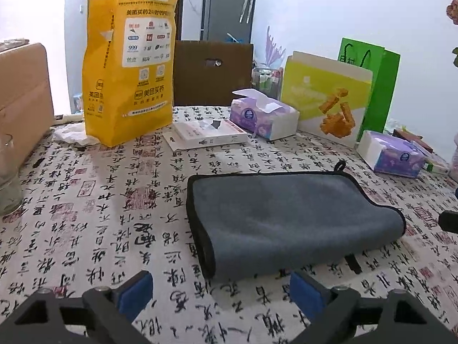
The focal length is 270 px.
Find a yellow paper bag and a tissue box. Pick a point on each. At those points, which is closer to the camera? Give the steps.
Yellow paper bag: pixel (131, 29), depth ~ 36.4 cm
Tissue box: pixel (272, 119), depth ~ 52.2 cm
Depths: 36.4 < 52.2
Closer to the camera: yellow paper bag
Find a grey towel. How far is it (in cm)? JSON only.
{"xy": [262, 223], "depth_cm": 31.3}
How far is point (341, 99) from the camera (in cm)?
53.1
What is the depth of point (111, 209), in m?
0.34
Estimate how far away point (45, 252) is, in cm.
26.9
